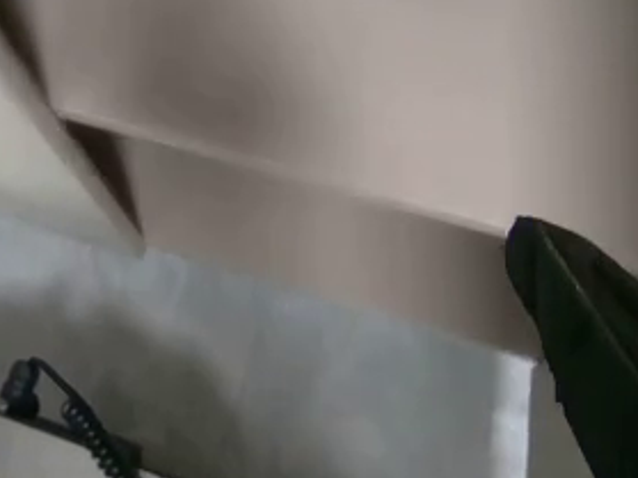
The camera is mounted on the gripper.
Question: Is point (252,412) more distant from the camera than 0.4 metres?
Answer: yes

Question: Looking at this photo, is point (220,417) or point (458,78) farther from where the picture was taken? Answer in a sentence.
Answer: I think point (220,417).

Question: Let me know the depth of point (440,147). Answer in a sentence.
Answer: That's 0.476 metres.

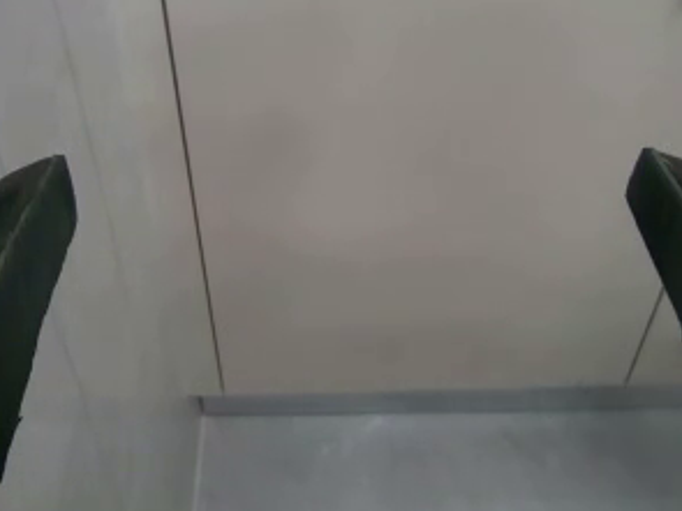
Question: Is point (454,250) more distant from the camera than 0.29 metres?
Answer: yes

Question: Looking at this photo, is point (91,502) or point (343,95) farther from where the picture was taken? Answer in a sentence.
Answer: I think point (343,95).

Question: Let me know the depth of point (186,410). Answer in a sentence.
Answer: That's 0.708 metres.

